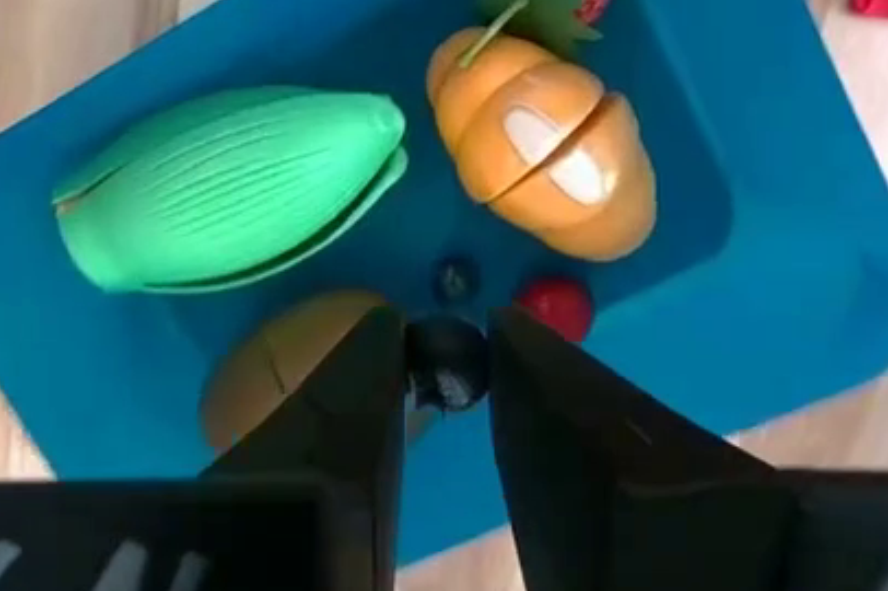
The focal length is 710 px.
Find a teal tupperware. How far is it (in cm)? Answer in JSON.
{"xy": [766, 145], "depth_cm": 16.8}
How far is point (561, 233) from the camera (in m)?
0.178
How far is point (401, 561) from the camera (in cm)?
15.9
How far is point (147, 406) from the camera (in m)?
0.223
